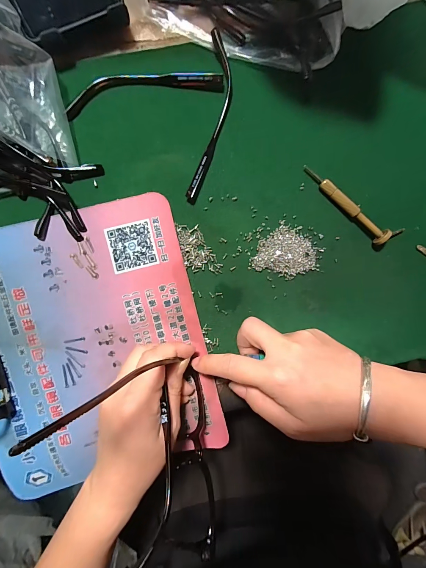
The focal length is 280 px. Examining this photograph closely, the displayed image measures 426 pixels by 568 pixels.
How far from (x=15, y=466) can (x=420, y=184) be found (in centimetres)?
43.5

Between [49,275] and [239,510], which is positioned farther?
[239,510]

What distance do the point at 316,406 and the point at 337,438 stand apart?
2.9 cm

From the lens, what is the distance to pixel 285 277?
0.815 ft

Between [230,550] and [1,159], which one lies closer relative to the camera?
[1,159]

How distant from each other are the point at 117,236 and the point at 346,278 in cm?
20.8

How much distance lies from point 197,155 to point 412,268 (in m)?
0.222

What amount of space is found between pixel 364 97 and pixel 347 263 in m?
0.142

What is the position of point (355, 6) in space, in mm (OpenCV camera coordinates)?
(93, -182, 180)

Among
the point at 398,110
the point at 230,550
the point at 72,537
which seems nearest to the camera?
the point at 72,537

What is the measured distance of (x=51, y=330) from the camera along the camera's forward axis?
23.7cm

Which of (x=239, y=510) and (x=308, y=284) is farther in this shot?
(x=239, y=510)

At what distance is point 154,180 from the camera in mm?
236

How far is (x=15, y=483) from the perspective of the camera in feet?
0.793

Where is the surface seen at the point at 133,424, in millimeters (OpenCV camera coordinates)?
(-53, 94, 185)

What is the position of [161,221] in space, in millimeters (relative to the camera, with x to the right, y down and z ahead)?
(-43, -53, 233)

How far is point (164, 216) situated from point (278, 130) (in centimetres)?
12.4

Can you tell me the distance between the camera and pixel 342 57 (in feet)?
0.745

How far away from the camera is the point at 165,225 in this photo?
23.2cm

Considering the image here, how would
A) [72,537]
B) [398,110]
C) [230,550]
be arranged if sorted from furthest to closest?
1. [230,550]
2. [398,110]
3. [72,537]

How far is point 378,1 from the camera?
172 mm

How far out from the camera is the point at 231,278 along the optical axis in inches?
9.70

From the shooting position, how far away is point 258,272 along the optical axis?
0.247 meters
